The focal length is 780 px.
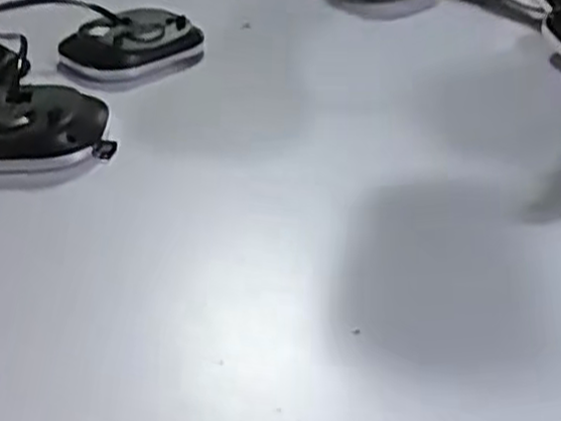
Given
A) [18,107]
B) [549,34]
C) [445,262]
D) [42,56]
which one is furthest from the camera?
[549,34]

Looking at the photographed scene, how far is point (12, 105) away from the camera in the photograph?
2.048 feet

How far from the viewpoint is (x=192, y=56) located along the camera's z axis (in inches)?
31.52

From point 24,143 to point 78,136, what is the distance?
0.059 m

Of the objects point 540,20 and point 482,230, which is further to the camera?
point 540,20

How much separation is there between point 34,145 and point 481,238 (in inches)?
14.73

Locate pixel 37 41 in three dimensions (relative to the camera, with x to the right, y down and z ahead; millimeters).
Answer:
(-246, -171, 784)

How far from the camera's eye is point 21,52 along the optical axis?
28.14 inches

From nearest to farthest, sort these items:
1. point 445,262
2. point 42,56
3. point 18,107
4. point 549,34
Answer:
point 18,107, point 445,262, point 42,56, point 549,34

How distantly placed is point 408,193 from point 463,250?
0.094 m

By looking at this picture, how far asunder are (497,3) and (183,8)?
18.68 inches

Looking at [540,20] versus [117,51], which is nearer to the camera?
[117,51]

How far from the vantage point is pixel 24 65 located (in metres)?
0.720

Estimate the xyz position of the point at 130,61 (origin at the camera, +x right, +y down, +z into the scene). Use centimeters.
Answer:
(-14.7, -14.5, 75.7)

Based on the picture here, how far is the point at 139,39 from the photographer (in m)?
0.756

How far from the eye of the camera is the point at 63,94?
2.157 ft

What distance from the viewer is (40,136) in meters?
0.598

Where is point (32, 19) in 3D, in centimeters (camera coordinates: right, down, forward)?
(-25.4, -19.6, 79.2)

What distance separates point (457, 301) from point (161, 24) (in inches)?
15.66

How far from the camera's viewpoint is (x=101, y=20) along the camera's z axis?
73.5 cm

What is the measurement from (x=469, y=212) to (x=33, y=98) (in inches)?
15.08

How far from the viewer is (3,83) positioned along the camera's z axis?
2.174 feet

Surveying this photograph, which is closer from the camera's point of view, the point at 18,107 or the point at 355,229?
the point at 18,107
